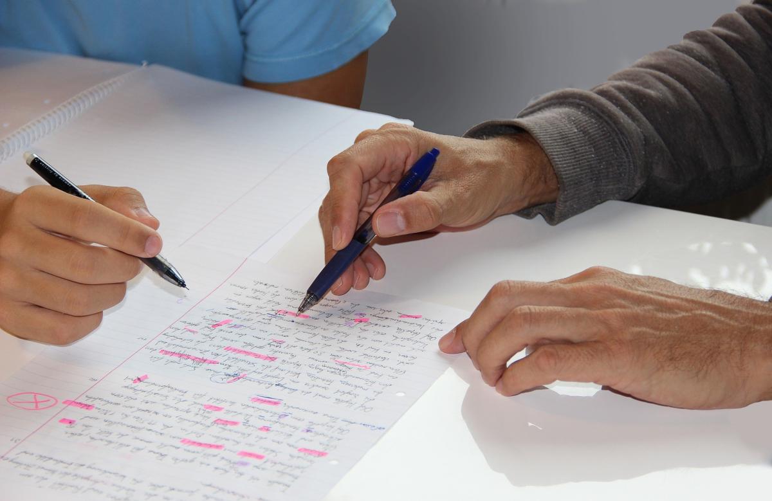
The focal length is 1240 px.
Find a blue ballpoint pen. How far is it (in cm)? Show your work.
Pixel: (367, 231)
Opposite edges: (298, 312), (437, 150)
Size in the image = √((437 − 298)² + (312 − 150)²) = 213 px
Physical size ≈ 13.2 cm
Depth = focal length × physical size / size in the image = 1240 × 13.2 / 213 = 76.8 cm
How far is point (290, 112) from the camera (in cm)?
97.9
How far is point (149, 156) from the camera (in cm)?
91.0
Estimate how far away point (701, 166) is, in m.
0.920
